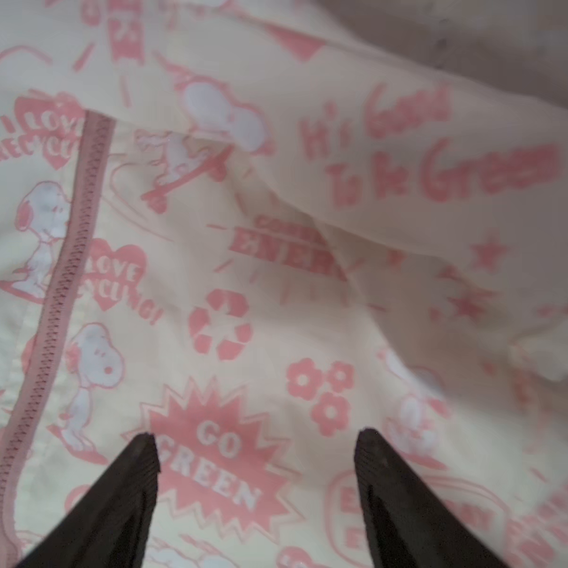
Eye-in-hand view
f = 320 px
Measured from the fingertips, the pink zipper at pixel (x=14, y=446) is 13.1 cm away.
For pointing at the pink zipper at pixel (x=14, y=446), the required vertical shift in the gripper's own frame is down.
